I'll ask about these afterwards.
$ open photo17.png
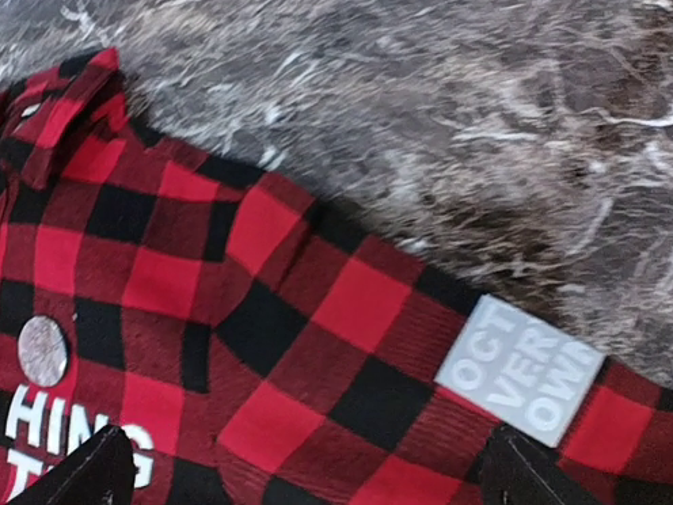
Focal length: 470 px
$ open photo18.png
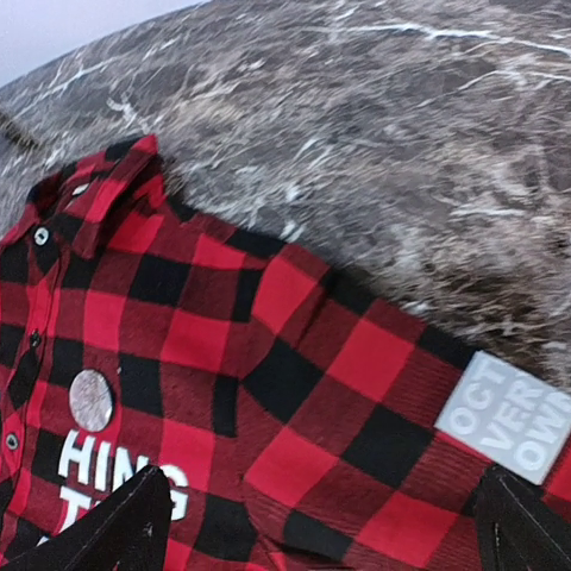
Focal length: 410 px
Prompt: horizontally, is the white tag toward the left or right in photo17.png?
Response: right

